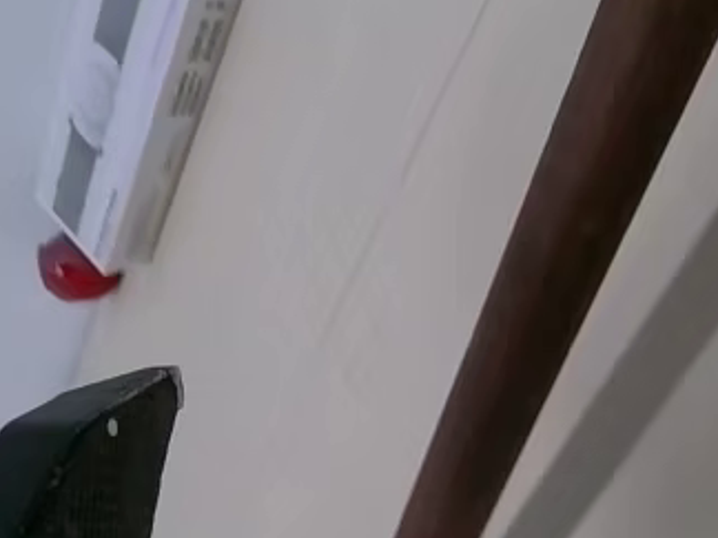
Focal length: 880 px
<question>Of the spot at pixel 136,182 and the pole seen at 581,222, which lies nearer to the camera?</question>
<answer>pole seen at 581,222</answer>
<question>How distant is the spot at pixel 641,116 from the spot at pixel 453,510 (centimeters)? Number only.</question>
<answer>4.9</answer>
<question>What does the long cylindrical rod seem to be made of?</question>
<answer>Apparently dark-stained wood</answer>
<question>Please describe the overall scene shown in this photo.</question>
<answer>The photo is a tilted, slightly blurry view of a pale surface crossed by a long, dark brown rod, with a soft shadow alongside it. A white box-like object and a small red object are visible towards the upper left. Part of a dark gripper appears in the lower left corner.</answer>
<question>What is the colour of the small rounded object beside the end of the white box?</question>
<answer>The small rounded object is red.</answer>
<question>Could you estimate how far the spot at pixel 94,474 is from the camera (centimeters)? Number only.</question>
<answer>7.5</answer>
